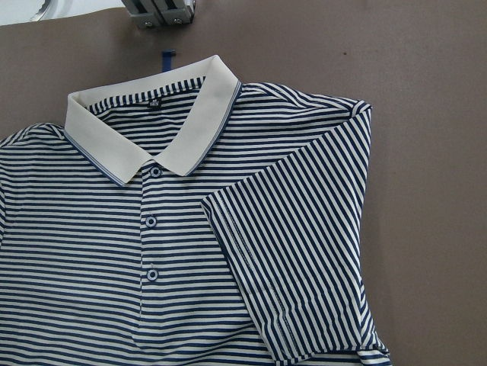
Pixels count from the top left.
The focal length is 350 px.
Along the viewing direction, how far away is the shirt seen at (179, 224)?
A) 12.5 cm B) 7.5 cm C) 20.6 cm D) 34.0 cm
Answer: D
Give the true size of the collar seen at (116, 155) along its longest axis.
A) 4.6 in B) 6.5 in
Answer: B
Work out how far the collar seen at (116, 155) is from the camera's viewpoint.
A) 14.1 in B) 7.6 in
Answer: A
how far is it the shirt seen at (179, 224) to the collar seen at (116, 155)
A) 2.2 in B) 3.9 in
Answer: B
